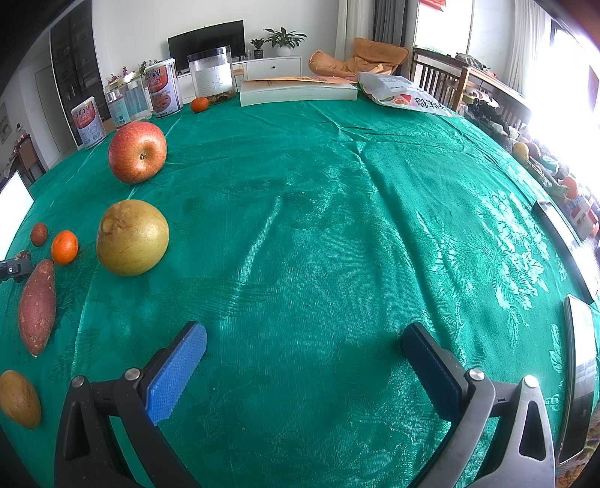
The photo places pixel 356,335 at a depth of 10.9cm.
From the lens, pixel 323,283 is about 12.6cm away.
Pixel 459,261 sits 13.4cm from the camera.
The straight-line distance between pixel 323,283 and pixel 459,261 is 9.9cm.
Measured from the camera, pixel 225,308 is 11.6cm away.
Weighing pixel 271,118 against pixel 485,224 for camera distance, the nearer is pixel 485,224.
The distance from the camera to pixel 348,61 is 147.8cm.
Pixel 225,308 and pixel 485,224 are 21.4cm apart.
